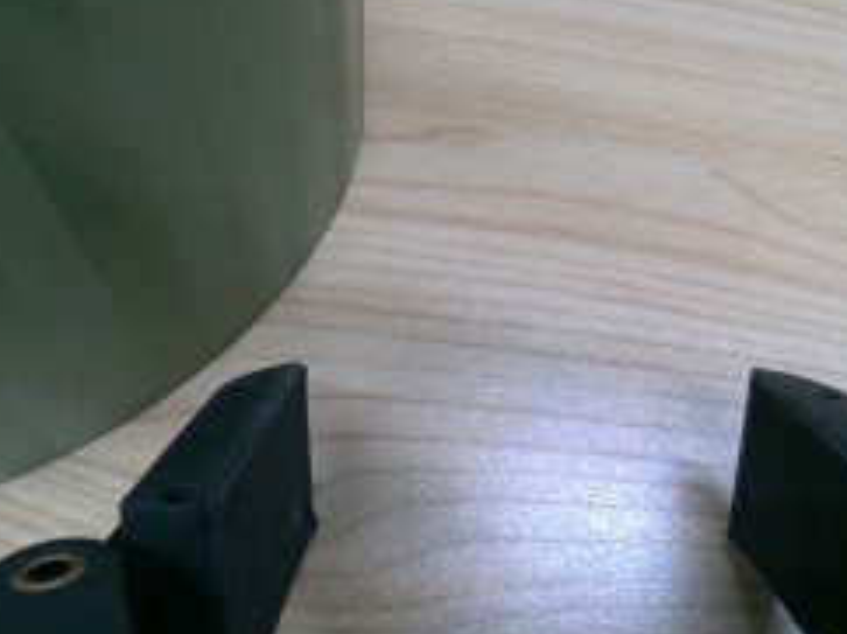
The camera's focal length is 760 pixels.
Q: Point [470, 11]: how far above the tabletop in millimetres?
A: Point [470, 11] is 0 millimeters above the tabletop.
